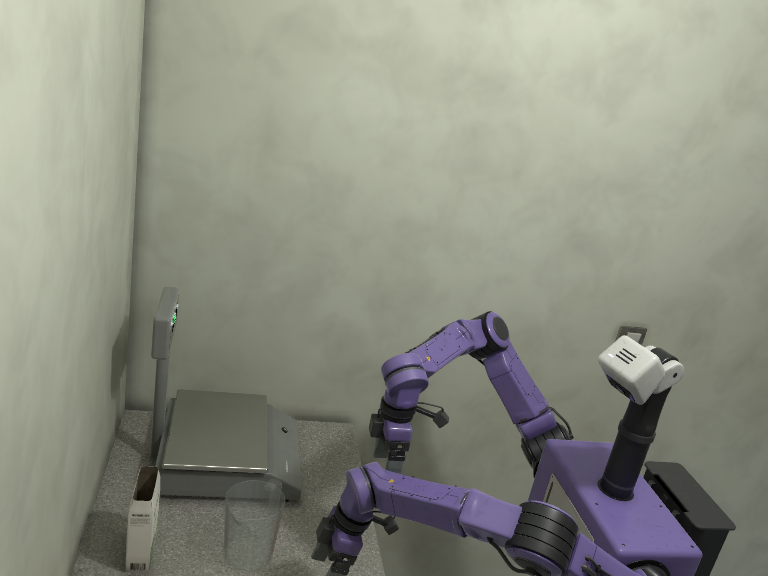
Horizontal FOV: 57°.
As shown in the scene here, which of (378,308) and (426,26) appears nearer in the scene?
(426,26)

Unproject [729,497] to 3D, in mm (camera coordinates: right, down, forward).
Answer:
(1176, 713, 2385)

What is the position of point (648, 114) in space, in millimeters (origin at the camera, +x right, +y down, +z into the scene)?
(681, -447, 1805)

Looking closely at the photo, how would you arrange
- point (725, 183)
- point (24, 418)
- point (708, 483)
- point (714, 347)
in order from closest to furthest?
point (24, 418) < point (725, 183) < point (714, 347) < point (708, 483)

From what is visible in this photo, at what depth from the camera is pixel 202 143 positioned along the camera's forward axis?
65.06 inches

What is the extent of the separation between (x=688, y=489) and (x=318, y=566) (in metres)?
0.768

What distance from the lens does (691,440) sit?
225.8 cm

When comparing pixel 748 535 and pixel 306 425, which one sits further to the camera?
pixel 748 535

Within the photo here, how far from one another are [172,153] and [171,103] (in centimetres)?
11.5

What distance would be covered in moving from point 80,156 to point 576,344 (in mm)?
1461

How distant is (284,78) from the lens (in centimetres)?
162.6

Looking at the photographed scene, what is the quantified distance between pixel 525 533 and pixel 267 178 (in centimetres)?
105.1

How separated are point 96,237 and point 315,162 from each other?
615 mm

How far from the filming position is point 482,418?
2.091 meters

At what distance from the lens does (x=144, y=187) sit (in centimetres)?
167.0

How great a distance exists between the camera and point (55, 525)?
1162 mm

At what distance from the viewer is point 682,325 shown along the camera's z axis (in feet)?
6.817

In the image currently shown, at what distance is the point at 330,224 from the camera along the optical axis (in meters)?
1.781

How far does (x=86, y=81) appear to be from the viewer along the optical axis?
1052mm

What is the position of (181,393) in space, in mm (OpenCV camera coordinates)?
(-518, 270, 1792)

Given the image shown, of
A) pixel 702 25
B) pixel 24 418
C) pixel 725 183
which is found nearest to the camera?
pixel 24 418

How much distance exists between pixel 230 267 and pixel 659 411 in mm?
1063
